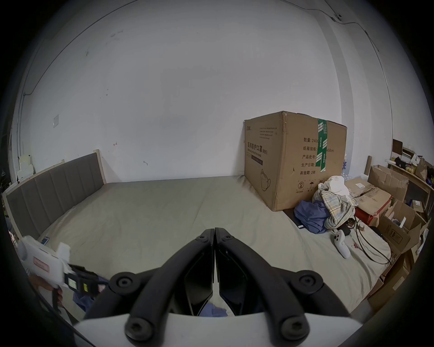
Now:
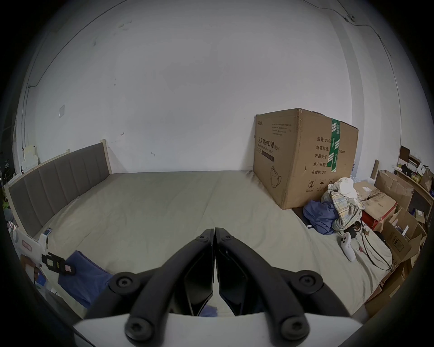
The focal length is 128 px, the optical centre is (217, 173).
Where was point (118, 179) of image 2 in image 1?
[112, 189]
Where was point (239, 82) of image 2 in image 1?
[227, 89]
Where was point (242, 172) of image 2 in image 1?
[234, 177]
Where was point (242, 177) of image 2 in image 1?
[234, 182]
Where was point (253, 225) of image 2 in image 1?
[244, 228]
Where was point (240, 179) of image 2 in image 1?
[232, 184]
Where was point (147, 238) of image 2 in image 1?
[140, 244]
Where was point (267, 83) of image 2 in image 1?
[254, 88]
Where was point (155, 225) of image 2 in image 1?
[148, 232]
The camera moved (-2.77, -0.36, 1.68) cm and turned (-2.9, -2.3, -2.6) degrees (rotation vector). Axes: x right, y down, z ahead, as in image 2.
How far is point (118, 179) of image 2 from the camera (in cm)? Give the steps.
Match in image 1: (112, 189)
Lens distortion: too large to triangulate
Depth by eye ~ 95.9 cm
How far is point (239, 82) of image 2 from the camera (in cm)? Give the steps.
Match in image 1: (227, 89)
Lens distortion: too large to triangulate
Depth by eye ~ 89.3 cm
